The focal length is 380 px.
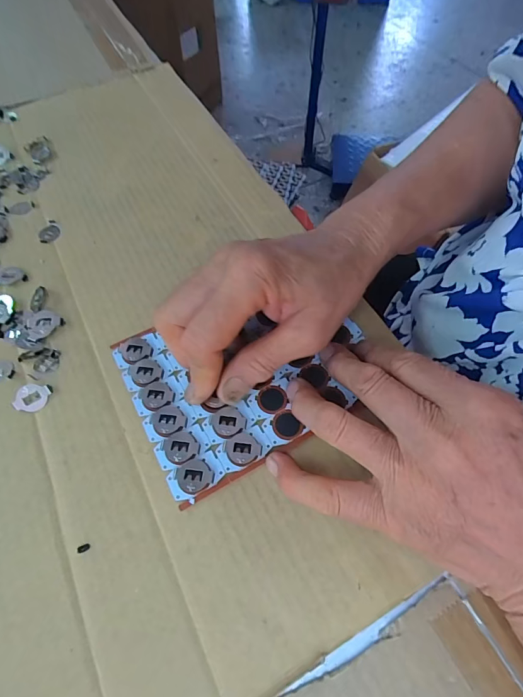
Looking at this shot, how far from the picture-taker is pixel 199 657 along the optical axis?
0.174m

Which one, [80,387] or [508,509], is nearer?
[508,509]

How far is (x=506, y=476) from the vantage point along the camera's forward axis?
0.152 metres

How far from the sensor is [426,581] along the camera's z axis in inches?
7.37

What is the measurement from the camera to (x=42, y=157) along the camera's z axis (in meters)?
0.349

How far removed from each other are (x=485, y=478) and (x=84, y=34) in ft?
2.061

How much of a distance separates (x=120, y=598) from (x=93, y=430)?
0.089m

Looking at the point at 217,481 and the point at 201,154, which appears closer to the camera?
the point at 217,481

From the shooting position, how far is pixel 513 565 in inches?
6.01

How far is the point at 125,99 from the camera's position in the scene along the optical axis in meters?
0.401

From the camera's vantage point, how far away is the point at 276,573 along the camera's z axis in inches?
7.46

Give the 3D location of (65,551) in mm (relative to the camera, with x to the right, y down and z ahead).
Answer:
(-100, 104, 196)

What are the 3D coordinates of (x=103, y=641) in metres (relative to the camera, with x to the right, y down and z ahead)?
(-0.074, 0.136, 0.178)

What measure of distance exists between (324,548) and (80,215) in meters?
0.304

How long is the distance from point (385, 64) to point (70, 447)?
8.578 feet

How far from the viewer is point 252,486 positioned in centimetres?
21.1

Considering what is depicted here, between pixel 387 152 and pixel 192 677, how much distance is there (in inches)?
46.53

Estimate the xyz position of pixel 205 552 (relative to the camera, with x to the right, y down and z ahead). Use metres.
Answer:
(-0.028, 0.103, 0.194)

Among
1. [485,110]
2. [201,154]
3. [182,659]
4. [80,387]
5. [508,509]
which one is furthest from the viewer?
[201,154]

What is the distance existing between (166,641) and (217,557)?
41mm

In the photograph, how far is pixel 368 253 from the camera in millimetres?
223

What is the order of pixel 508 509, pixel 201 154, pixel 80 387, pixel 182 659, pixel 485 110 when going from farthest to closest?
pixel 201 154
pixel 485 110
pixel 80 387
pixel 182 659
pixel 508 509

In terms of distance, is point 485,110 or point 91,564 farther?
point 485,110
